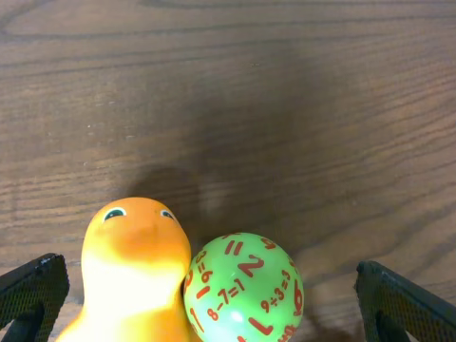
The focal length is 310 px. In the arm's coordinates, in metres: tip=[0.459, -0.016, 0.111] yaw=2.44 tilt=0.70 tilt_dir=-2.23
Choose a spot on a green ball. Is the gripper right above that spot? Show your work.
Green ball: pixel (244, 299)
Going straight down, the gripper lands at: (212, 272)
Offset right in the image ~ 0.015 m
Offset up in the image ~ -0.013 m
Image right, in the arm's axes = (cos(yaw), sin(yaw)) = (cos(2.44), sin(2.44)) = (-0.764, 0.645)
Image up, in the arm's axes = (-sin(yaw), cos(yaw)) = (-0.645, -0.764)
Move = offset right * image right + offset up * image up = 0.015 * (-0.764, 0.645) + (-0.013) * (-0.645, -0.764) = (-0.003, 0.020) m
New position = tip + move = (0.459, -0.016) + (-0.003, 0.020) = (0.456, 0.004) m
Distance to move = sqrt((-0.003)**2 + 0.020**2) = 0.02022 m
Lined up (within 0.02 m)? 0.02022 >= 0.02, so no
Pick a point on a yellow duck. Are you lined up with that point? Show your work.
Yellow duck: pixel (137, 247)
Going straight down, the gripper lands at: (212, 272)
Offset right in the image ~ -0.038 m
Offset up in the image ~ 0.011 m
Image right, in the arm's axes = (cos(yaw), sin(yaw)) = (cos(2.44), sin(2.44)) = (-0.764, 0.645)
Image up, in the arm's axes = (-sin(yaw), cos(yaw)) = (-0.645, -0.764)
Move = offset right * image right + offset up * image up = -0.038 * (-0.764, 0.645) + 0.011 * (-0.645, -0.764) = (0.022, -0.033) m
New position = tip + move = (0.459, -0.016) + (0.022, -0.033) = (0.481, -0.049) m
Distance to move = sqrt(0.022**2 + (-0.033)**2) = 0.040 m
Lined up (within 0.02 m)? 0.040 >= 0.02, so no
